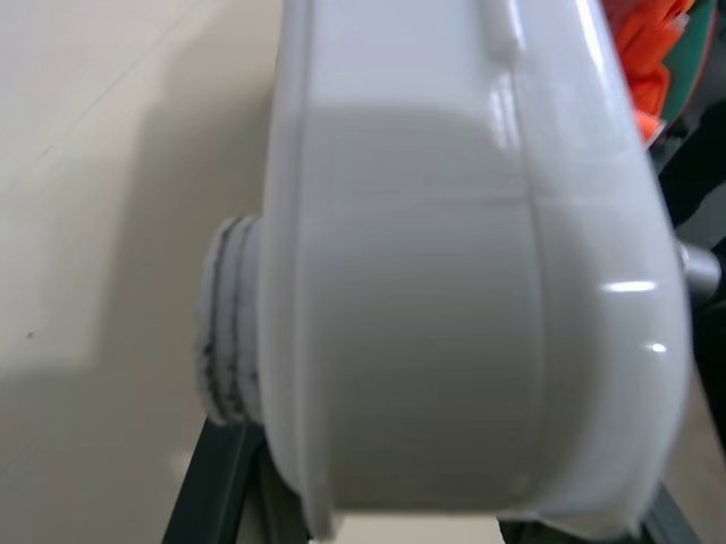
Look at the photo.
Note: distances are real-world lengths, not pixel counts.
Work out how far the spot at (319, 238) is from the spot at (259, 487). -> Best guess: 3.9 centimetres.
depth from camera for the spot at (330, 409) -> I'd estimate 6.3 centimetres.
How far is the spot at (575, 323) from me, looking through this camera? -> It's roughly 6.0 centimetres from the lens.
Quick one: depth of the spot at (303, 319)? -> The spot at (303, 319) sits about 6.2 centimetres away.
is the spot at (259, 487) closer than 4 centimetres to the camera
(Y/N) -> N
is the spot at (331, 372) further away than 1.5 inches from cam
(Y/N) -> Y
